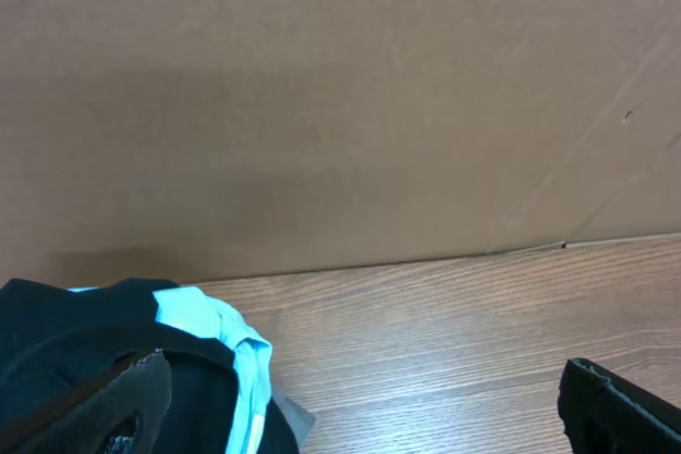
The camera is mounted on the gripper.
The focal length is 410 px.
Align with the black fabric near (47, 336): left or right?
left

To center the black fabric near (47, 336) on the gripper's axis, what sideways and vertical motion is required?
left 19.9 centimetres and down 9.9 centimetres

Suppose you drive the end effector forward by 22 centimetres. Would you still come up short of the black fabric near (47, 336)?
no

